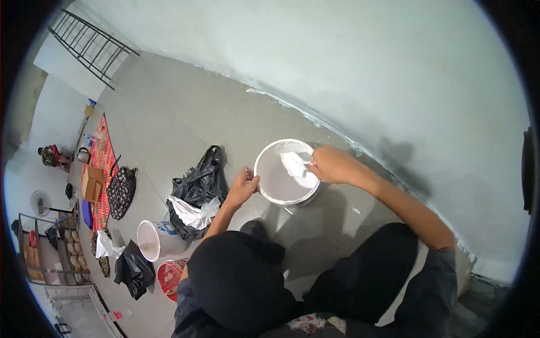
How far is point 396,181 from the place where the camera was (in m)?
0.549

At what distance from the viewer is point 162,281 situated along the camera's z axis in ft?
1.653

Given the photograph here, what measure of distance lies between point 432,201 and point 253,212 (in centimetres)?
75.6

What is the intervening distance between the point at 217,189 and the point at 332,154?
1.660 ft

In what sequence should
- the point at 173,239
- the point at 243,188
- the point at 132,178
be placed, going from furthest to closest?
the point at 132,178 > the point at 173,239 > the point at 243,188

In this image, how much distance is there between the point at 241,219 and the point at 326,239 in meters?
0.336

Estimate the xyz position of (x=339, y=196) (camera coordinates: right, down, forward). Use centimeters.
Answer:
(25.1, 8.7, 59.3)

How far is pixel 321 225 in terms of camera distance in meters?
0.593

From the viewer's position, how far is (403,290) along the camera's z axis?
0.202 meters

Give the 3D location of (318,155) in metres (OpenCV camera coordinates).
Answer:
(0.090, -0.031, 0.318)

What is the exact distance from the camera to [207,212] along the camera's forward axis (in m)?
0.616

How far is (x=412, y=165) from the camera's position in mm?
433

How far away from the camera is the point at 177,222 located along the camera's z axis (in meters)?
0.690

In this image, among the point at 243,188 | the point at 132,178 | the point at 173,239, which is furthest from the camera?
the point at 132,178

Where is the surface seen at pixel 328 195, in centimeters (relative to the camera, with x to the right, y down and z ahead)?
(21.1, 8.4, 60.3)

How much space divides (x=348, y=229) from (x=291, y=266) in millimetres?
253

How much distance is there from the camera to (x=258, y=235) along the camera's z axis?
588mm

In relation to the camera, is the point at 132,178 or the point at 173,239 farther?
the point at 132,178

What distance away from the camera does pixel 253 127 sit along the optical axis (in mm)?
743

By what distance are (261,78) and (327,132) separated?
1.198ft

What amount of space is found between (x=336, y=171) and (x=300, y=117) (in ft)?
1.530

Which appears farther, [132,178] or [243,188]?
[132,178]
